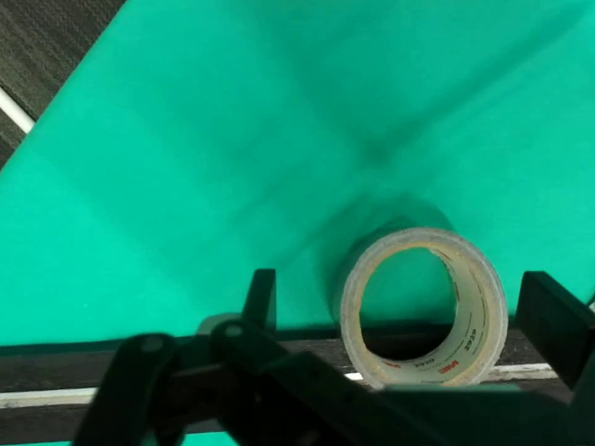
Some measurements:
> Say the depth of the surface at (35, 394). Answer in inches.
12.2 in
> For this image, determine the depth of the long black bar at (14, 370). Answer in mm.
299 mm
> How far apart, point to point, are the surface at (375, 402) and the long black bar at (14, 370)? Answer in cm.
29.8 cm
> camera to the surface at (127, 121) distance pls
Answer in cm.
26.9 cm
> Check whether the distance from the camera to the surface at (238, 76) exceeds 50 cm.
nope
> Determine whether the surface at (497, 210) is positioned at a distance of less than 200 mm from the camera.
nope
